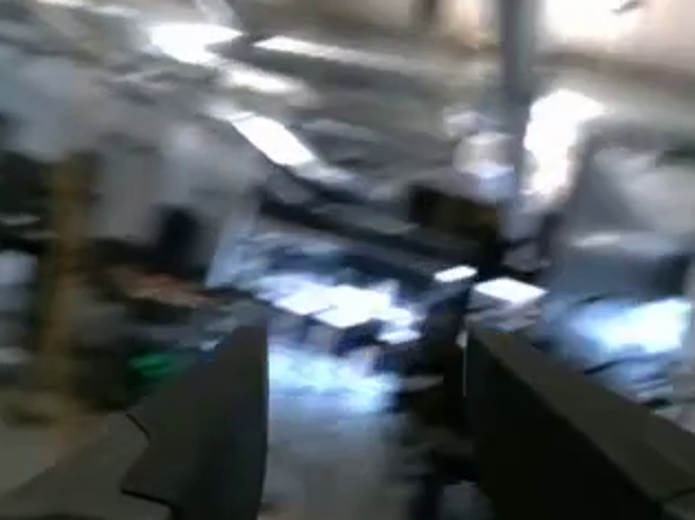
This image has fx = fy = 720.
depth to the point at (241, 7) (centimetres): 320
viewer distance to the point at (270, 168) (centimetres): 420
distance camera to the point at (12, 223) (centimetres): 394
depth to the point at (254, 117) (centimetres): 421
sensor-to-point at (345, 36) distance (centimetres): 322
